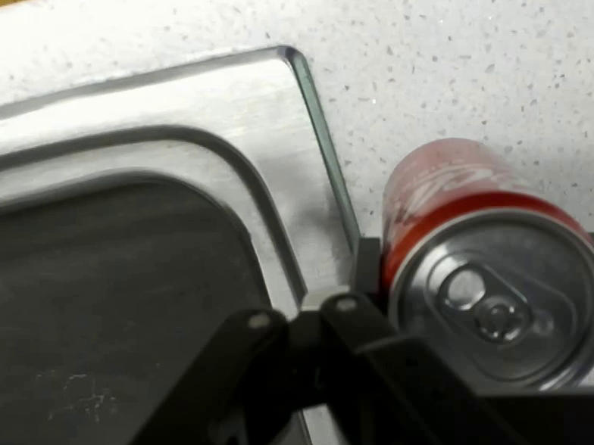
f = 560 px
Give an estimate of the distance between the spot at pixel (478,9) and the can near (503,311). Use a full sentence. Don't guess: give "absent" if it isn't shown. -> The direct distance between the spot at pixel (478,9) and the can near (503,311) works out to 0.152 m.
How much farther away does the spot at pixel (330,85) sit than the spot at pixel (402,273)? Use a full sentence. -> Measured from the camera, the spot at pixel (330,85) sits behind the spot at pixel (402,273) by 0.109 m.
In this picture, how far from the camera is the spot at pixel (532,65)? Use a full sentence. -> Seen from the camera, the spot at pixel (532,65) lies at a depth of 0.229 m.
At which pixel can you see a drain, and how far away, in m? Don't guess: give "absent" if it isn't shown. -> absent
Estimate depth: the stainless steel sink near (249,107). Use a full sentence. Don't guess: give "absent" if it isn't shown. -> The distance between the lens and the stainless steel sink near (249,107) is 0.243 m.
